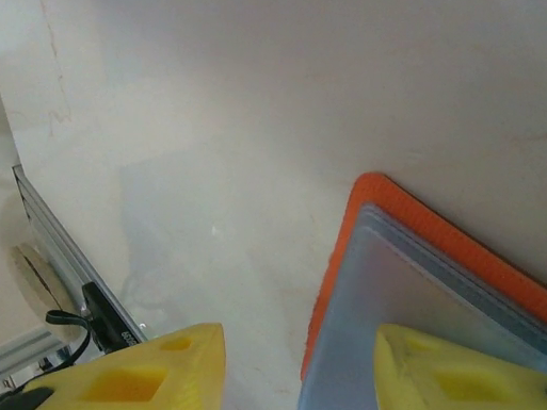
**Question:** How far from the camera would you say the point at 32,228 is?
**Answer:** About 55.9 cm.

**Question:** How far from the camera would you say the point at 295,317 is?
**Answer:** About 15.0 cm.

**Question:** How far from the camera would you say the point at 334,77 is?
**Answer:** About 9.8 cm.

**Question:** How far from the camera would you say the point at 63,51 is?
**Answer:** About 23.6 cm.

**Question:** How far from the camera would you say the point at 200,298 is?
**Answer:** About 21.1 cm.

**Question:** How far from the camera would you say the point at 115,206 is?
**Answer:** About 26.4 cm.

